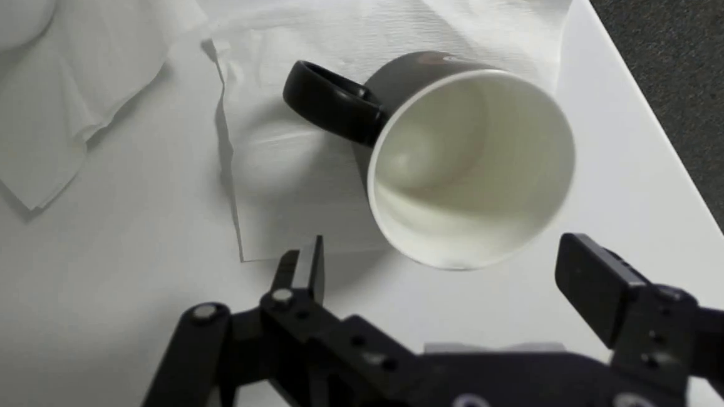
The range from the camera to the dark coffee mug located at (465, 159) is 26.3 cm.
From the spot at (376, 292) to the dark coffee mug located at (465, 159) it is 11.4 cm.
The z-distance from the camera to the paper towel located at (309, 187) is 26.6 cm.
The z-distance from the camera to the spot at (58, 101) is 22.6 cm.
